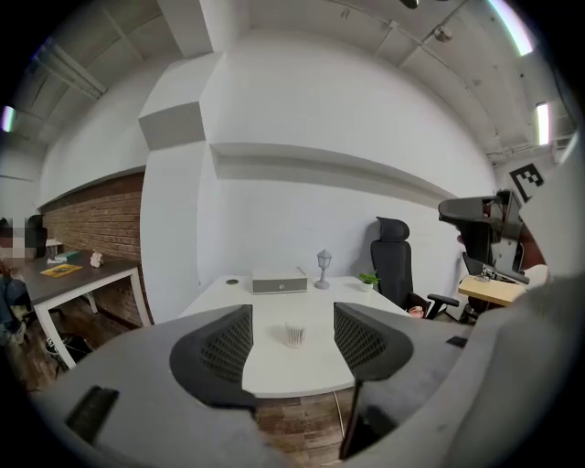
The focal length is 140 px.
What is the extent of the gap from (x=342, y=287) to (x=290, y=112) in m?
1.013

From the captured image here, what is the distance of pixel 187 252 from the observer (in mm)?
585

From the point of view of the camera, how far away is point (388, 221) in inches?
32.62

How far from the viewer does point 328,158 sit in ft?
2.564

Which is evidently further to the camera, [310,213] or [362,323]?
[310,213]

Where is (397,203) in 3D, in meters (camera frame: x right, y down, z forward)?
(0.824, -0.239, 0.939)

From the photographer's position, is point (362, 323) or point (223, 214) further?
point (223, 214)

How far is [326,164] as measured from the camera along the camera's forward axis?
0.854 metres

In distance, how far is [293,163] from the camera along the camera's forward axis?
828 mm

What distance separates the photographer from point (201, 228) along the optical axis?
0.630m

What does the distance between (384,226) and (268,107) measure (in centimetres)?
100.7

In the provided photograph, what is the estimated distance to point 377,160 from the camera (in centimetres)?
72.5

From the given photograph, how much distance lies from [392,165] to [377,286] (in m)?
0.779

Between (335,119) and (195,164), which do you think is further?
(335,119)

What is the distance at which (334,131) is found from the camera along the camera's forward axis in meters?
0.683

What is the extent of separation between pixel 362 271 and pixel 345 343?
96.6 centimetres

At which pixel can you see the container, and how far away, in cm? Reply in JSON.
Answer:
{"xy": [293, 334], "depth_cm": 28.1}

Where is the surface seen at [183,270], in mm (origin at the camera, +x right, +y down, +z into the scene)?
(-566, 189, 584)
